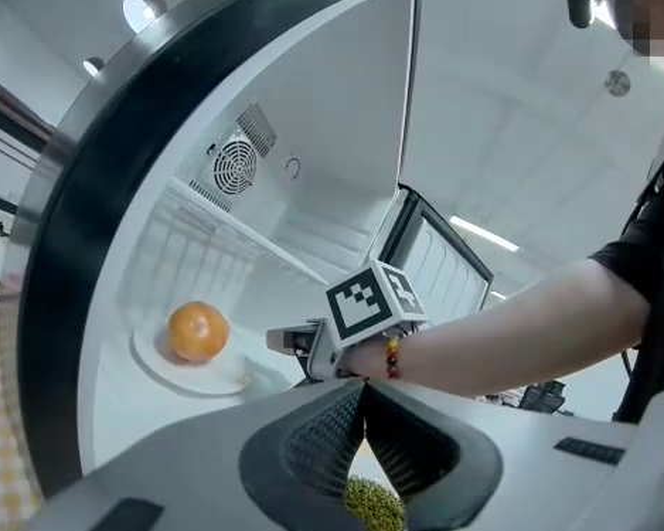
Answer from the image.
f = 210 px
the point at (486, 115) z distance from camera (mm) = 1969
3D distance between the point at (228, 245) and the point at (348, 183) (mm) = 270
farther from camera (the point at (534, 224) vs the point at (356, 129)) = point at (534, 224)
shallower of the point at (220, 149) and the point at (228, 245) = point at (220, 149)
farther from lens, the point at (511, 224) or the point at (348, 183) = point at (511, 224)
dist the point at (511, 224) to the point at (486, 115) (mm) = 2297
